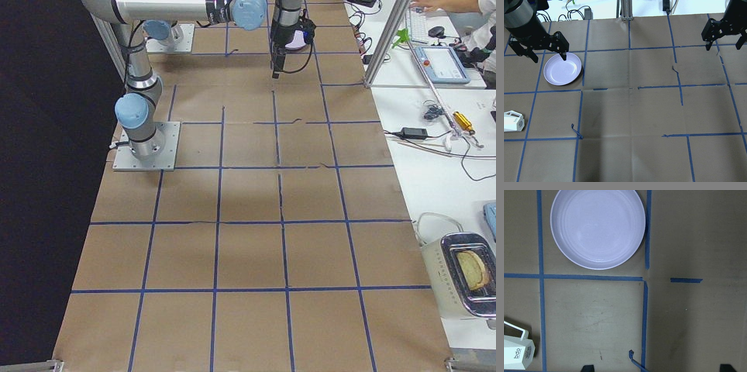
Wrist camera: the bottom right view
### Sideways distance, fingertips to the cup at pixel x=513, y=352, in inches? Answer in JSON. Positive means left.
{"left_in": 11.2}

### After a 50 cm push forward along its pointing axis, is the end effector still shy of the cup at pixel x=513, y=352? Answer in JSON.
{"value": false}

